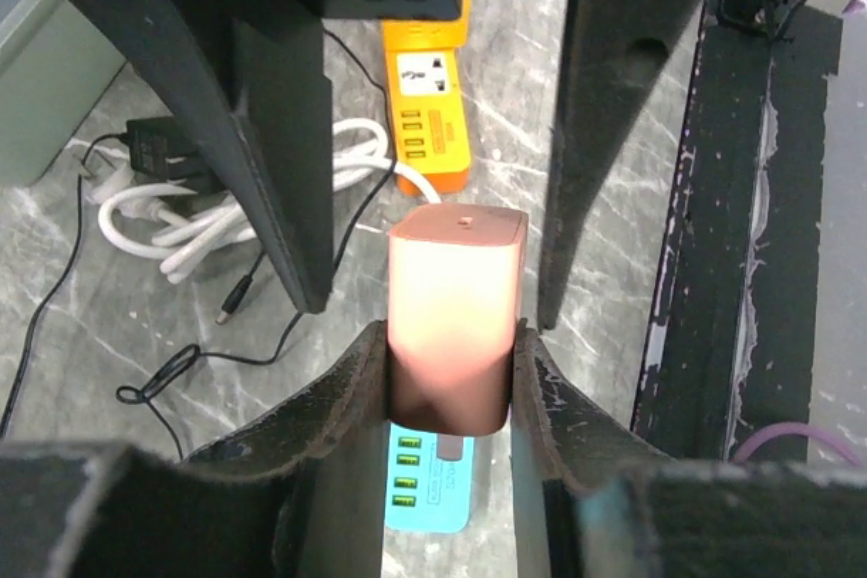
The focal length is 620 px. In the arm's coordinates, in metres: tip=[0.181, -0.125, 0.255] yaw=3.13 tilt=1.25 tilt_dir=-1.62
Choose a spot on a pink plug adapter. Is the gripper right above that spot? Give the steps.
Pink plug adapter: pixel (454, 242)
Going straight down, the gripper lands at: (459, 328)
Error right in the picture: about -0.003 m
Error up in the picture: about 0.008 m
Picture right, in the arm's axes = (cos(yaw), sin(yaw)) = (cos(3.13), sin(3.13)) = (-1.000, 0.012)
Picture up, in the arm's axes = (-sin(yaw), cos(yaw)) = (-0.012, -1.000)
Move = error right * picture right + error up * picture up = -0.003 * (-1.000, 0.012) + 0.008 * (-0.012, -1.000) = (0.003, -0.008) m
New position = tip + move = (0.181, -0.125) + (0.003, -0.008) = (0.184, -0.133) m
Length of the move = sqrt(0.003^2 + (-0.008)^2) = 0.009 m
Lined up (within 0.02 m)? 0.009 < 0.02, so yes
